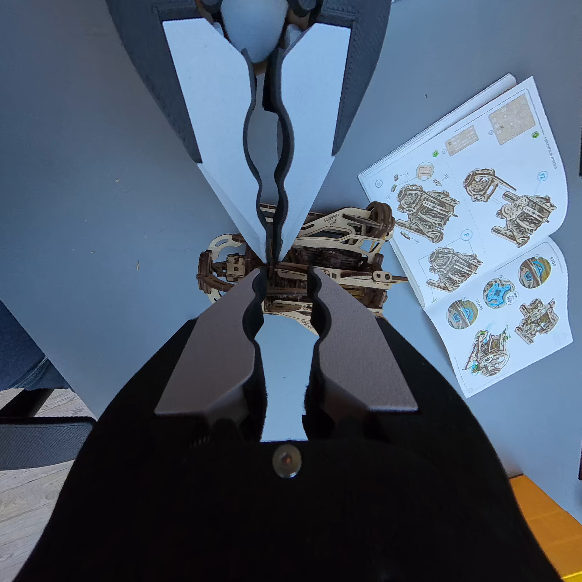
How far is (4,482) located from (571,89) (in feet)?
7.16

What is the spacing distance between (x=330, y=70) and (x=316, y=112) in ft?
0.04

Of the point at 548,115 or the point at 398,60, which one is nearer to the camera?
the point at 398,60

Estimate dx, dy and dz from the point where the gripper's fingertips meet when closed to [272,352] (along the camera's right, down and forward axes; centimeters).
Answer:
(-1.8, 8.0, 11.2)

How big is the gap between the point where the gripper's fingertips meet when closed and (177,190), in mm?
130

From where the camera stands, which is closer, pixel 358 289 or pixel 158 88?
pixel 158 88

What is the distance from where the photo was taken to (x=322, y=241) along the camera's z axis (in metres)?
0.17

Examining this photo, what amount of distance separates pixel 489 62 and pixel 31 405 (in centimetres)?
77.8

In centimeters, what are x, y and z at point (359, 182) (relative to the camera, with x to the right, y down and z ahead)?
(6.0, -9.6, 21.7)

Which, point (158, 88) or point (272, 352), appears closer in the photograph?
point (158, 88)

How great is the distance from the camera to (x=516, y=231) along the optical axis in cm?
23.0

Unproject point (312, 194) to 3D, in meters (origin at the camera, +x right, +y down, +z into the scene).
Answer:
(0.010, -0.048, 0.120)

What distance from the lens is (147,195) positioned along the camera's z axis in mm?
205

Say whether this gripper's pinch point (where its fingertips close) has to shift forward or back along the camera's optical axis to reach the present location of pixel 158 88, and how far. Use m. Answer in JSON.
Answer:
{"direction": "back", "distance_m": 0.068}

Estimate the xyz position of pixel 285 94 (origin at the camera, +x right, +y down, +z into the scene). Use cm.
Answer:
(-0.2, -7.5, 9.4)

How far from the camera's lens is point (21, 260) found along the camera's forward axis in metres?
0.21

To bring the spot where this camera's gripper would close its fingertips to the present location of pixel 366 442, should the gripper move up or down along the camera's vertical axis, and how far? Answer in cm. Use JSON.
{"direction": "down", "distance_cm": 4.6}

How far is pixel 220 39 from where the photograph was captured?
8.1 centimetres

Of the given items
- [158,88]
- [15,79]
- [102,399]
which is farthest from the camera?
[102,399]

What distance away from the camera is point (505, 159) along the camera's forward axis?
0.21 metres

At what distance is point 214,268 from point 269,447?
132 mm

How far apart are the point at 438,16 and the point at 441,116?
6.5cm

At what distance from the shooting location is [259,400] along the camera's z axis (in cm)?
7.8

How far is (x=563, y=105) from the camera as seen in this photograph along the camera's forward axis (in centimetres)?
21.0

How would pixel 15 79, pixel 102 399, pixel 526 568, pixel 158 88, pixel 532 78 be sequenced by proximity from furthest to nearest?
pixel 102 399, pixel 532 78, pixel 15 79, pixel 158 88, pixel 526 568

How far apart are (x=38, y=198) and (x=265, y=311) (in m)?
0.21

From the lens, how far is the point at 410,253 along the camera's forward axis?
234mm
